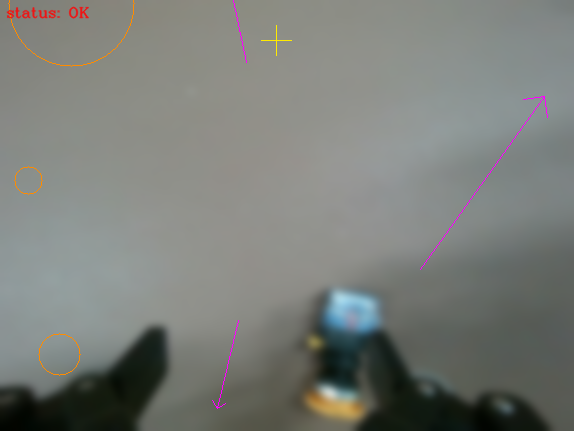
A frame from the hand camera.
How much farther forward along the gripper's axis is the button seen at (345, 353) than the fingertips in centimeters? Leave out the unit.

5.8

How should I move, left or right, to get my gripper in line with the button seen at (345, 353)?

right

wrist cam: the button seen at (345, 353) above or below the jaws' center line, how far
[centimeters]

3.0 down

